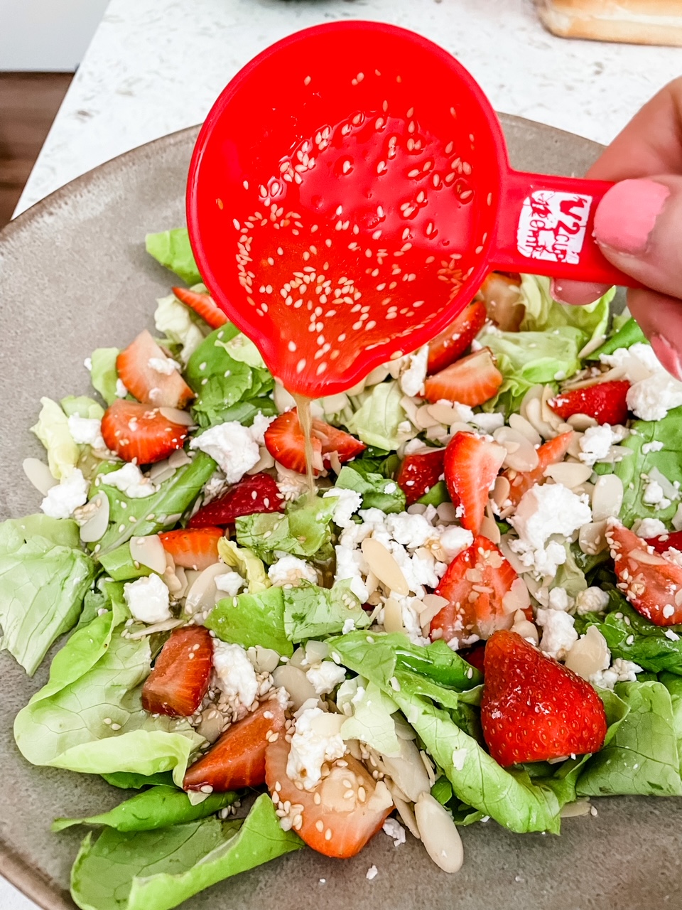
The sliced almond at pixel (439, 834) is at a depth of 282 millimeters.
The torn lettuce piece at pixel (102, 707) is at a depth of 305 millimeters.
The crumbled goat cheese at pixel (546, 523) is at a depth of 327 millimeters.
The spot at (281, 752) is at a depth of 293 millimeters.
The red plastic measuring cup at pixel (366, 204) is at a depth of 281 millimeters.
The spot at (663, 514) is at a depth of 339 millimeters.
